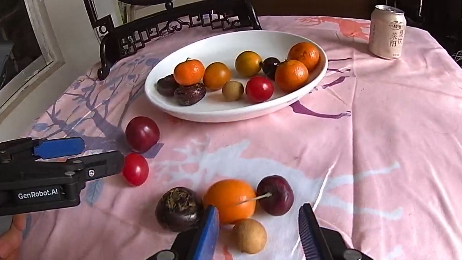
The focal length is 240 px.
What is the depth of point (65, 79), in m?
0.970
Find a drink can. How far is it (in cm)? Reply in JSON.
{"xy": [388, 24], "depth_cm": 31.9}
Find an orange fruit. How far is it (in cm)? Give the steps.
Pixel: (225, 195)
Edges: (229, 179), (229, 223)
Size in pixels = 223 - 179 = 44 px
Physical size ≈ 3.3 cm
Distance from the camera = focal length · physical size / size in pixels = 240 · 3.3 / 44 = 18.0 cm
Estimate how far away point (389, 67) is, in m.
0.329
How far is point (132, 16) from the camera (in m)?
1.212
